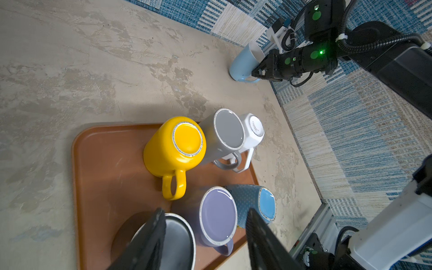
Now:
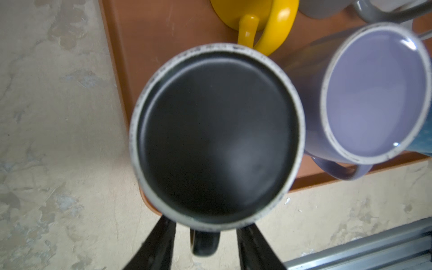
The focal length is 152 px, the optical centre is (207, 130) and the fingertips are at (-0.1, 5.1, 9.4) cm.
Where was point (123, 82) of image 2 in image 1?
[81, 234]
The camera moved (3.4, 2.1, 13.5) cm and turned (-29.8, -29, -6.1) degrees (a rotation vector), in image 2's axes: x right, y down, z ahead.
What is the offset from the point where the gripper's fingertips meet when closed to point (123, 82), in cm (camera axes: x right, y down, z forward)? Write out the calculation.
Match in image 1: (81, 234)
Lens distortion: small
With the camera's turn undone = (81, 234) rotated by (29.8, 29, 6.1) degrees = (184, 126)
Disparity in x = 184 − 123 = 61 px
Pixels from centre = 184 − 207 = -23 px
Depth = (focal length × move right − pixels from centre × move ahead) ÷ disparity = (152 × 3.4 − (-23) × 13.5) ÷ 61 = (516.8 − (-310.5)) ÷ 61 = 827.3 ÷ 61 = 13.6 cm
Right of the camera ≈ -7.5 cm
Down from the camera ≈ -4.1 cm
Offset = (right, down, depth) − fingertips = (-7.5, -4.1, 13.6) − (-0.1, 5.1, 9.4) = (-7.4, -9.2, 4.2) cm
If I closed now, would that point be between the fingertips? no
